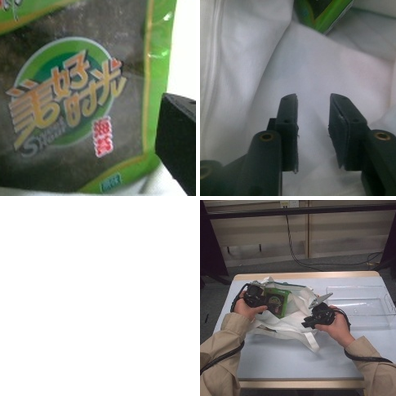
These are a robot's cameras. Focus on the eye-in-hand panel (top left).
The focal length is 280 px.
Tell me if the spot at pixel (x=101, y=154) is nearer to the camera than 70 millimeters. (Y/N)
N.

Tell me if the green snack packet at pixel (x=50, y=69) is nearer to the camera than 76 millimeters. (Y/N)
N.

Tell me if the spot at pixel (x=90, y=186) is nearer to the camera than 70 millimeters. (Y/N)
N.

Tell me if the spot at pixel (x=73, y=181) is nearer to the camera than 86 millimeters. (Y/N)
N.

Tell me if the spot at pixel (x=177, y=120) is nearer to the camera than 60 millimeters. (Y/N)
N.

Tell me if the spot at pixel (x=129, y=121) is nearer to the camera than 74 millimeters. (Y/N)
N.

